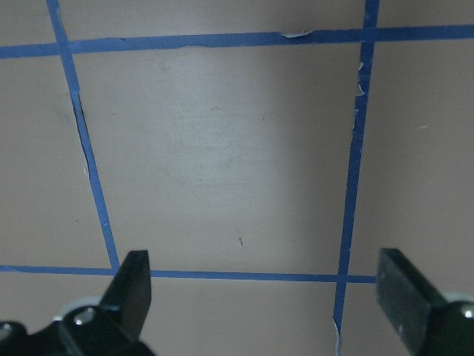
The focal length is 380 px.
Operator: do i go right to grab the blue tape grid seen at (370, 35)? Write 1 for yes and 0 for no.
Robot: 1
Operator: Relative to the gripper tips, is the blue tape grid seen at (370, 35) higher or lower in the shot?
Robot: Higher.
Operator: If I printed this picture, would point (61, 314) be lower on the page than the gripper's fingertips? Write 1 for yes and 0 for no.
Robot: 1.
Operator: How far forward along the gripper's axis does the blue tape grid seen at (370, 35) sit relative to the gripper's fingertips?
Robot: 14.8 centimeters.
